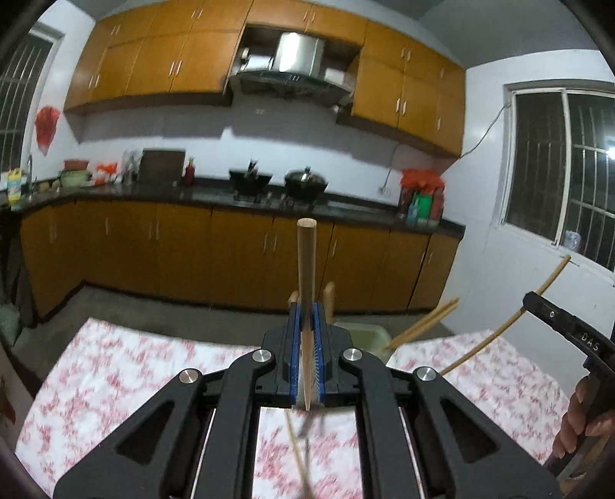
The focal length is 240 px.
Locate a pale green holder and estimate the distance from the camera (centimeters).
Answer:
(363, 338), 34.9 centimeters

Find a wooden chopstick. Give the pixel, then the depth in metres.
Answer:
(306, 265), 0.100 metres

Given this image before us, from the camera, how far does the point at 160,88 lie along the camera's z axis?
1.145 meters

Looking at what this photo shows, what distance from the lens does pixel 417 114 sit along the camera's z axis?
1.546 m

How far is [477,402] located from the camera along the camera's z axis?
0.334 metres

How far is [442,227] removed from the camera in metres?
1.886

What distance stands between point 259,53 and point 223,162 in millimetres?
1046

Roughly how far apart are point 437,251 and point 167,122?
251.1 cm

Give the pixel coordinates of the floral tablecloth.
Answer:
[115,376]

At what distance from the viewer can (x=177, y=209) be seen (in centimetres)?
127.4

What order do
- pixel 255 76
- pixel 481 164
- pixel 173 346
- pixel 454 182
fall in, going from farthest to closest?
pixel 454 182
pixel 481 164
pixel 255 76
pixel 173 346

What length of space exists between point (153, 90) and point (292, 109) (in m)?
1.140

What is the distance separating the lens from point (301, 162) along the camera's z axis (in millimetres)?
1885

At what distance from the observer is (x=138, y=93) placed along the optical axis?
111.0 centimetres

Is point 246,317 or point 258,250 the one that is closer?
point 258,250

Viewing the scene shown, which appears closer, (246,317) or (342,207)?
(246,317)

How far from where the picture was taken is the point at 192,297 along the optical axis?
1.481 meters

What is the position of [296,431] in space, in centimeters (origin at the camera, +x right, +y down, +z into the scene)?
(-1.6, 27.9, 28.4)

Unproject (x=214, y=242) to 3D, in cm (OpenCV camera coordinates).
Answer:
(-57.0, -4.5, 138.7)

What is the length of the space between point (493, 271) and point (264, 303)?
172.0cm
